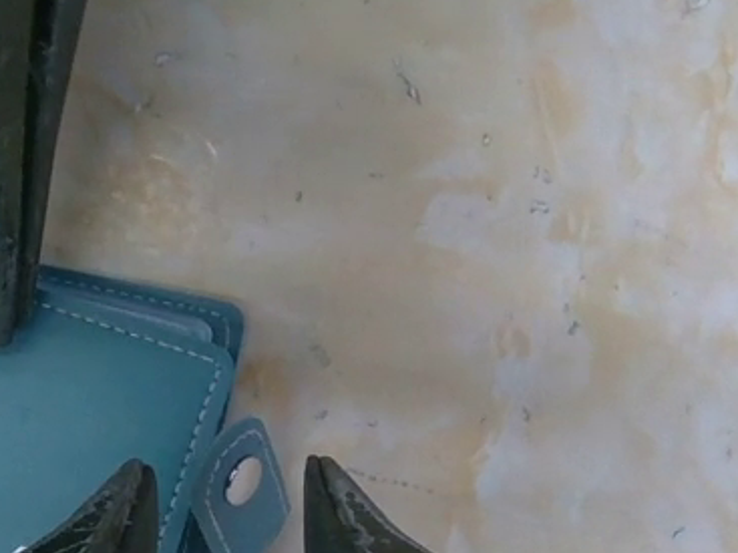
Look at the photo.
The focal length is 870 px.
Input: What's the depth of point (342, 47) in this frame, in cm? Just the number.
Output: 19.2
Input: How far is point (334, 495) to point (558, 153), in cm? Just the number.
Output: 11.0
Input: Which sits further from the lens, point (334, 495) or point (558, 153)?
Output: point (558, 153)
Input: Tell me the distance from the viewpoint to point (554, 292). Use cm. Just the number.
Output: 20.3
